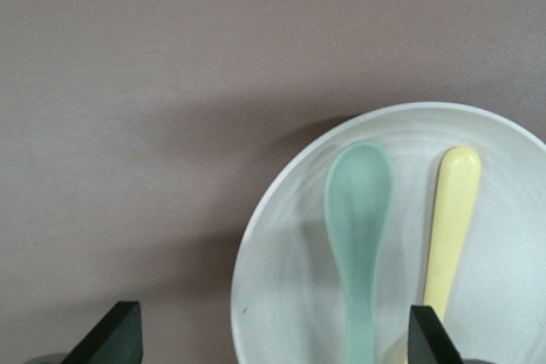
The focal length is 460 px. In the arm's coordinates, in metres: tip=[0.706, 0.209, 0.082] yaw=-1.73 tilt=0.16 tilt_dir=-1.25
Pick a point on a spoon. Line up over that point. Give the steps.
Spoon: at (360, 178)
Spot straight below the gripper: (265, 273)
Offset right in the image ~ 0.048 m
Offset up in the image ~ 0.051 m
Image right, in the arm's axes = (cos(yaw), sin(yaw)) = (cos(-1.73), sin(-1.73)) = (-0.159, -0.987)
Image up, in the arm's axes = (-sin(yaw), cos(yaw)) = (0.987, -0.159)
Move = offset right * image right + offset up * image up = 0.048 * (-0.159, -0.987) + 0.051 * (0.987, -0.159) = (0.043, -0.055) m
Goal = tip + move = (0.706, 0.209) + (0.043, -0.055) = (0.749, 0.154) m
Length of the move = sqrt(0.043**2 + (-0.055)**2) = 0.070 m
Already lined up (within 0.02 m)? 0.070 >= 0.02, so no
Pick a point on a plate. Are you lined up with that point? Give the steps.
Plate: at (529, 280)
Spot straight below the gripper: (265, 273)
Offset right in the image ~ 0.155 m
Offset up in the image ~ -0.013 m
Image right, in the arm's axes = (cos(yaw), sin(yaw)) = (cos(-1.73), sin(-1.73)) = (-0.159, -0.987)
Image up, in the arm's axes = (-sin(yaw), cos(yaw)) = (0.987, -0.159)
Move = offset right * image right + offset up * image up = 0.155 * (-0.159, -0.987) + (-0.013) * (0.987, -0.159) = (-0.037, -0.151) m
Goal = tip + move = (0.706, 0.209) + (-0.037, -0.151) = (0.669, 0.058) m
Length of the move = sqrt((-0.037)**2 + (-0.151)**2) = 0.155 m
Lined up (within 0.02 m)? 0.155 >= 0.02, so no
